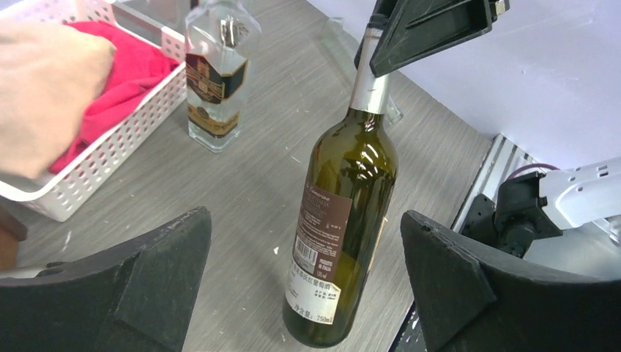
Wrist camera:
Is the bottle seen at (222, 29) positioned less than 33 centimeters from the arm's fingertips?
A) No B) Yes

B

